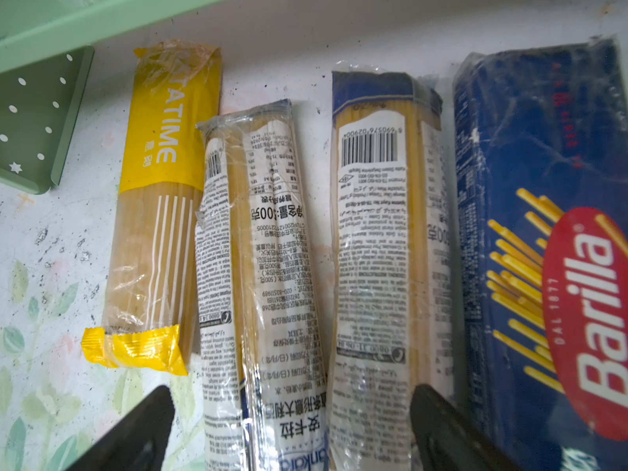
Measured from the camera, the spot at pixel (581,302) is 12 cm away.
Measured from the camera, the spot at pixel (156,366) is 16 cm away.
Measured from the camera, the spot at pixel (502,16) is 21 cm away.
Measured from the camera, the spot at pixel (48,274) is 23 cm away.
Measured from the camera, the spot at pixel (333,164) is 17 cm away.
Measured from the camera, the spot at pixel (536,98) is 14 cm away.
